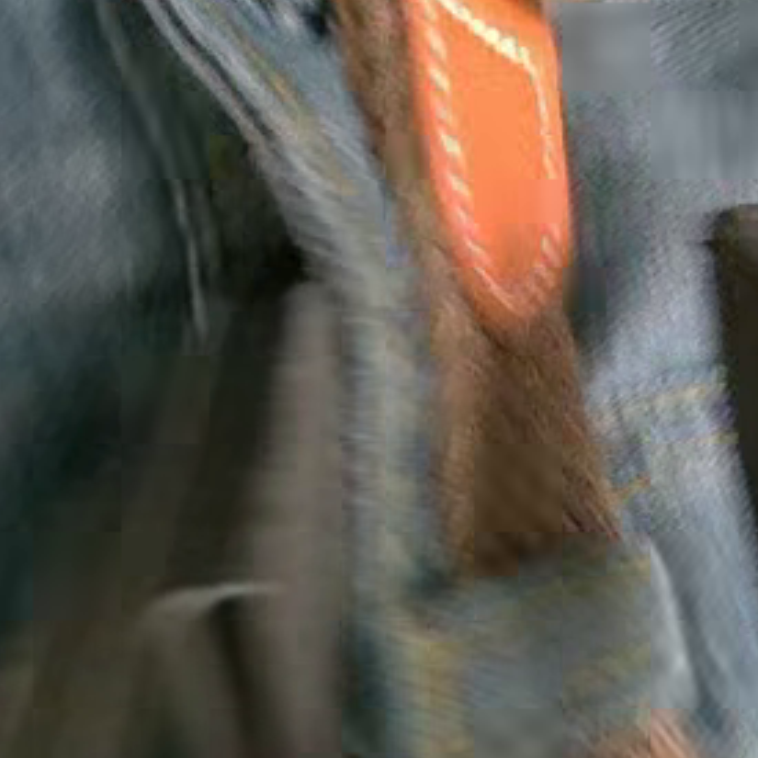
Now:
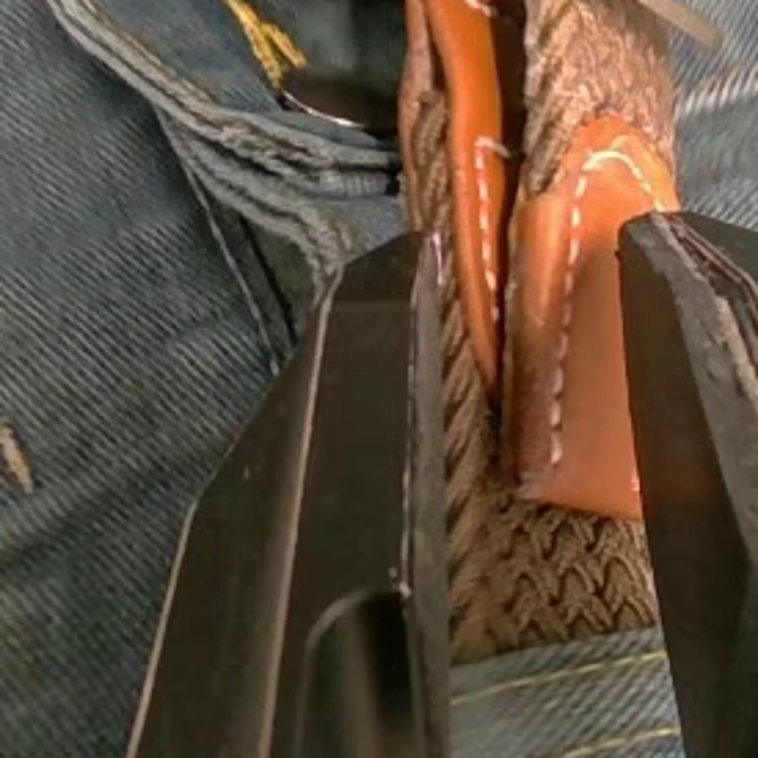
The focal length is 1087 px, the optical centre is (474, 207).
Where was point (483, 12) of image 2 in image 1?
moved
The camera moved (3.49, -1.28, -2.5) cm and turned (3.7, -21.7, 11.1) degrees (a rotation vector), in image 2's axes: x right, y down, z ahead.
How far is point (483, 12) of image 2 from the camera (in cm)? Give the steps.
Match in image 1: it moved, so can't triangulate
Depth: about 11.1 cm
